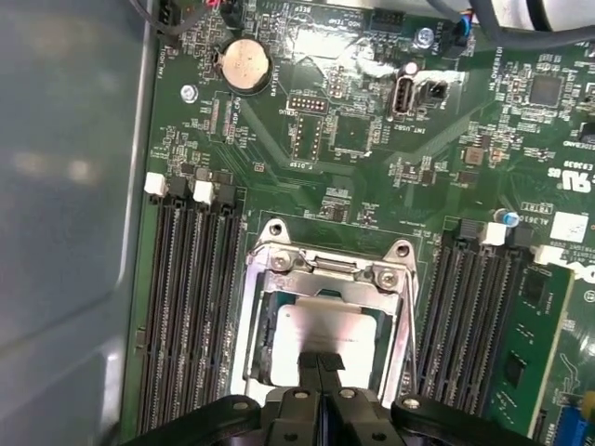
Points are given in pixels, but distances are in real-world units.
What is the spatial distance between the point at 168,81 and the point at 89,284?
0.303ft

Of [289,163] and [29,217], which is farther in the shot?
[289,163]

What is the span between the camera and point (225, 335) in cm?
17.3

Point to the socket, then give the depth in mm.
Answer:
(256, 308), 168 mm

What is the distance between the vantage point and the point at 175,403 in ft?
0.589

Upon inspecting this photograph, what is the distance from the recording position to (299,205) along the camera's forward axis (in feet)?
0.537

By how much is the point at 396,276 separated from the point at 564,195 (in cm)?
7.9

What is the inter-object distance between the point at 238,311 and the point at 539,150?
148mm

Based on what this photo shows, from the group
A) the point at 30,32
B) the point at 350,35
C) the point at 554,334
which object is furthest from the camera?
the point at 350,35

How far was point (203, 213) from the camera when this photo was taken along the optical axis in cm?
15.7

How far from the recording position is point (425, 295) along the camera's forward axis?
16.3 cm

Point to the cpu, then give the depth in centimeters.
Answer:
[321, 333], 15.9 centimeters

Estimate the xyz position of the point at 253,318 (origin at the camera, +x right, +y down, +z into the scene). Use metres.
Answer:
(-0.020, 0.041, 0.169)

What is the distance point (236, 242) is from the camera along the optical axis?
0.167 meters

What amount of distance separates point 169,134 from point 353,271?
10.2 cm

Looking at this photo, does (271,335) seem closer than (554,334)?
No

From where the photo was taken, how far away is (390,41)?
0.501 feet

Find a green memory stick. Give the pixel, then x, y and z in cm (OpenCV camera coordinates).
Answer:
[530, 345], at (9.0, 4.5, 14.0)

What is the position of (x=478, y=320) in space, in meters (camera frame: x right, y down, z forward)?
(0.080, 0.040, 0.161)

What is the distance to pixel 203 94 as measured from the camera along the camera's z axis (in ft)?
0.529
